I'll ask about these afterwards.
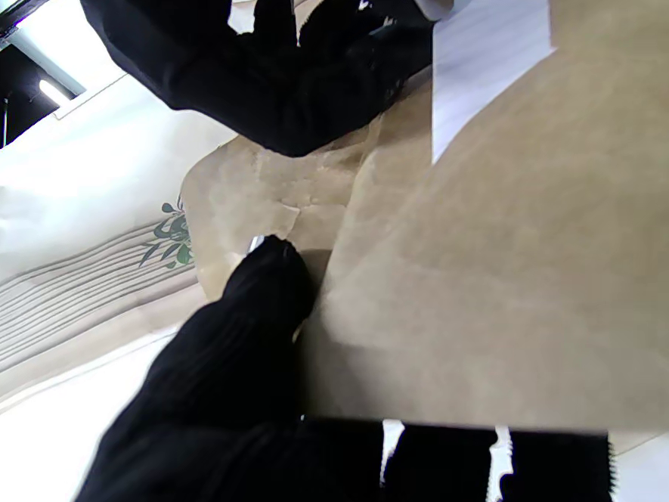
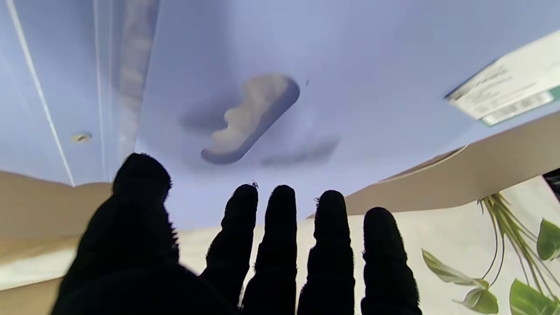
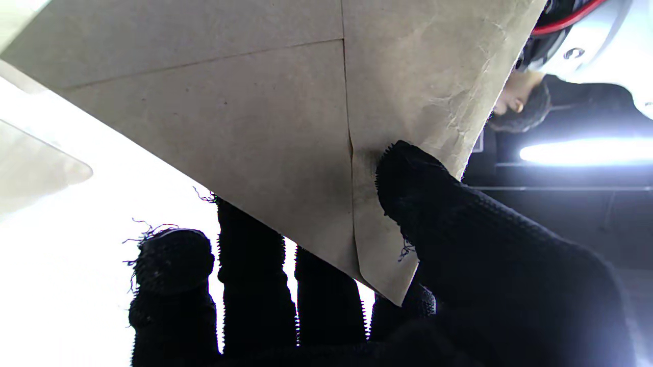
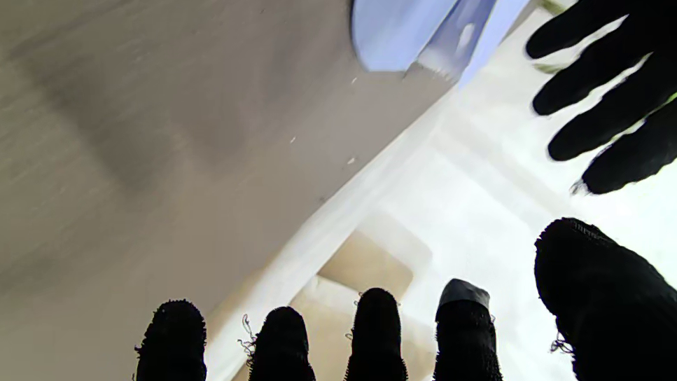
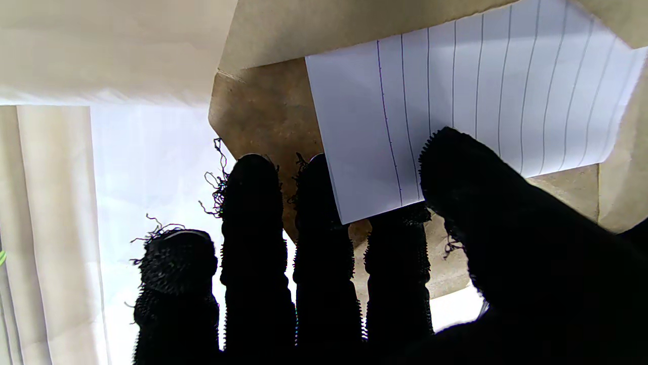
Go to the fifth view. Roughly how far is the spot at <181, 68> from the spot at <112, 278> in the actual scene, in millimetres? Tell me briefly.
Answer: approx 343mm
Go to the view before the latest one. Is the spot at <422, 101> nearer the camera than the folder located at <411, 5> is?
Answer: no
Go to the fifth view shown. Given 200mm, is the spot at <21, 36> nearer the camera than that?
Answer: no
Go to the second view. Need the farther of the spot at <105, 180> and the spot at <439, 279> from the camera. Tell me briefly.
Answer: The spot at <439, 279> is further.
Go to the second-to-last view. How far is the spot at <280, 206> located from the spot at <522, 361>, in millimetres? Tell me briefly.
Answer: Best guess: 412mm.
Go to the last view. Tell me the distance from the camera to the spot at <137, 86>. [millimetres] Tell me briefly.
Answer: 386mm or so.
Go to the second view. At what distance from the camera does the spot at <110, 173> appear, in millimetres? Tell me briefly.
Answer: It's about 224mm away.
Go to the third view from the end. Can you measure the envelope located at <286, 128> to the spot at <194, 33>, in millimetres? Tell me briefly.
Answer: It comes to 33mm.
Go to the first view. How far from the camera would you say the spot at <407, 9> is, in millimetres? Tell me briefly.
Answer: It's 116mm away.
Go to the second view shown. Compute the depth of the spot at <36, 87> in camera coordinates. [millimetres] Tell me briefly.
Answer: I'd estimate 128mm.
